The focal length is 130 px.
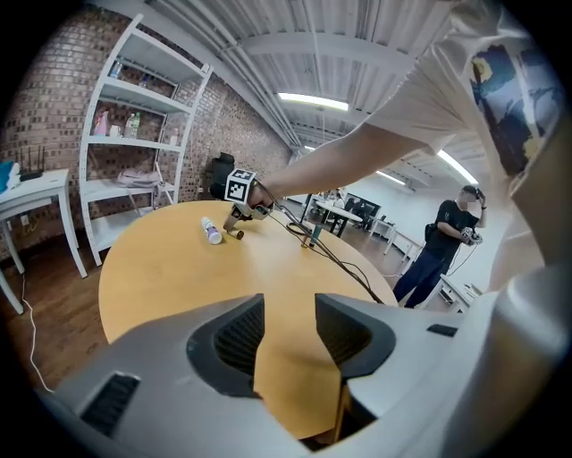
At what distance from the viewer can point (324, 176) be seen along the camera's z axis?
11.95 inches

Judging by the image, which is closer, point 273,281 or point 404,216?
point 273,281

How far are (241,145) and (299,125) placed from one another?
2412 mm

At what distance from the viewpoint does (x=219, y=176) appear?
7.086 feet

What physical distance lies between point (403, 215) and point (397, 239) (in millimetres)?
1073

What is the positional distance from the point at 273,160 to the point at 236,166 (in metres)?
2.082

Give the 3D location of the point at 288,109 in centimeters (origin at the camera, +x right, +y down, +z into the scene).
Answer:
(-2.2, -330.6, 318.4)

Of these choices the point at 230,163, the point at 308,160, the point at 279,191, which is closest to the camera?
the point at 308,160

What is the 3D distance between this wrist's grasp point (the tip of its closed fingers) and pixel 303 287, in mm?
251

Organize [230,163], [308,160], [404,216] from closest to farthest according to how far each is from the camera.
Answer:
[308,160], [230,163], [404,216]

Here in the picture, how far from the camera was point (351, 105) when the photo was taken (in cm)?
215.6

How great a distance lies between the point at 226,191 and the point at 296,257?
1.013ft

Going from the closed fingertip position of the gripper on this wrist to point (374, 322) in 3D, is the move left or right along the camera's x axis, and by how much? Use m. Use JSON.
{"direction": "right", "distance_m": 0.040}

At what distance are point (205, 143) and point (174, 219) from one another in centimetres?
227.4

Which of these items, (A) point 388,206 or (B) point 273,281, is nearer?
(B) point 273,281

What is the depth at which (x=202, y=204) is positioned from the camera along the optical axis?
2.069ft

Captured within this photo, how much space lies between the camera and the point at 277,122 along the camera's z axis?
3.528 metres

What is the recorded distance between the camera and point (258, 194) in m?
0.379

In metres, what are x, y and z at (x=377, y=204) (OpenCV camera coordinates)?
(3.885, -0.891, 5.283)

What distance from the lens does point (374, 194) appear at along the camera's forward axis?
5.247 meters

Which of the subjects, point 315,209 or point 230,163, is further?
point 315,209

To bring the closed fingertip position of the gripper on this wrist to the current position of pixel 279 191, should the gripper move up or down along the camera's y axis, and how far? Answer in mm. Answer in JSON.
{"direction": "up", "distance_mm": 145}

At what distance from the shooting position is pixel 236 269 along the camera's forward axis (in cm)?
31.7

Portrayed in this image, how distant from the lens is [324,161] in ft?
0.942

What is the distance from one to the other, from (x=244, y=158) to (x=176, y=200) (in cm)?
228.4

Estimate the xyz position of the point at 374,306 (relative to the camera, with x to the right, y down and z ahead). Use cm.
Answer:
(5.7, 5.5, 7.3)

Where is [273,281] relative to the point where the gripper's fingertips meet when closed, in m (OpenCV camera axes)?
(-0.046, 0.089, 0.214)
